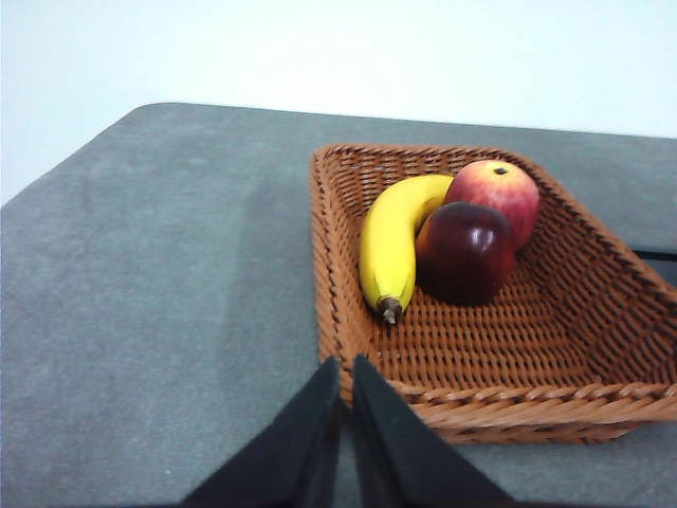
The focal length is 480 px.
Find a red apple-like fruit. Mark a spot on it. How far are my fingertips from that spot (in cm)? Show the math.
Where the fingertips would meet: at (350, 370), depth ≈ 12.3 cm
Red apple-like fruit: at (497, 184), depth ≈ 34.4 cm
Forward = object depth − fingertip depth = 34.4 − 12.3 = 22.1 cm
Right of the fingertips ≈ 10.7 cm
Down from the fingertips ≈ -8.0 cm
Straight-line distance = √(forward² + right² + down²) = √(22.1² + 10.7² + (-8.0)²) = 25.8 cm
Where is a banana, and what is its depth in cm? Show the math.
Position in the image: (398, 212)
Edges: (362, 229), (414, 247)
Span in the image = √((414 − 362)² + (247 − 229)²) = 55 px
True span ≈ 3.9 cm
Distance from the camera = focal length × true span / span in the image = 480 × 3.9 / 55 = 34.0 cm
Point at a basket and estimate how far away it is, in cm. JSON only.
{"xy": [567, 359], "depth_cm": 29.1}
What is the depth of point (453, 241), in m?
0.306
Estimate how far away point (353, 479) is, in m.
0.227
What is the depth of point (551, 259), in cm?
34.9
